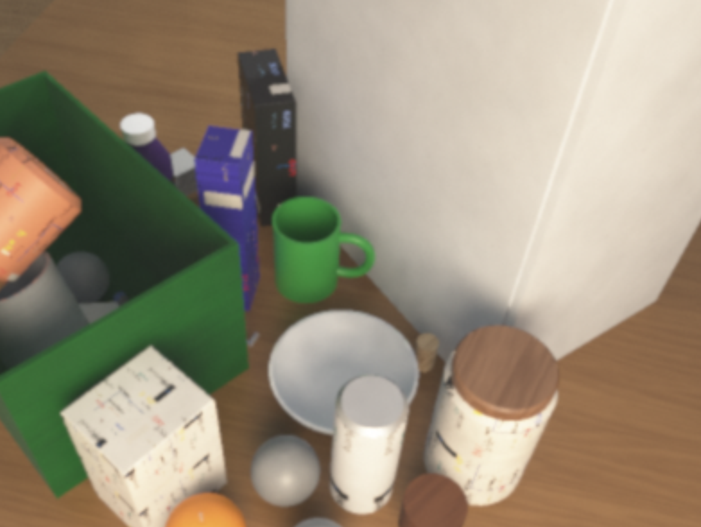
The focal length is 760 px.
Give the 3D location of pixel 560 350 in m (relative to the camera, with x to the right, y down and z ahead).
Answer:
(0.201, 0.084, 0.731)

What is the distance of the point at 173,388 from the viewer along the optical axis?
21.58 inches

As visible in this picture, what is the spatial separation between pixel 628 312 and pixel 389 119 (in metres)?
0.328

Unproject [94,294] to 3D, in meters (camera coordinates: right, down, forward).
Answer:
(-0.247, 0.031, 0.732)

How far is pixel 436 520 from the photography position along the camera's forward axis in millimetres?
581

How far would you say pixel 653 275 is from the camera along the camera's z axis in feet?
2.441

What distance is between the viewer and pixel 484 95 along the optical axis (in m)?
0.536

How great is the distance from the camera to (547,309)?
641 mm

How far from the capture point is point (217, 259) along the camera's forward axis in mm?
586

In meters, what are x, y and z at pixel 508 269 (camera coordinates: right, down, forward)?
(0.122, 0.005, 0.591)

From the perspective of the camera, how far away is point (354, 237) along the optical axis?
0.739 metres

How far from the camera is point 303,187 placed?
856 mm

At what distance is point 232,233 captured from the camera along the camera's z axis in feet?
2.249

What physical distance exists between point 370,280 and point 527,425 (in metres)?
0.297
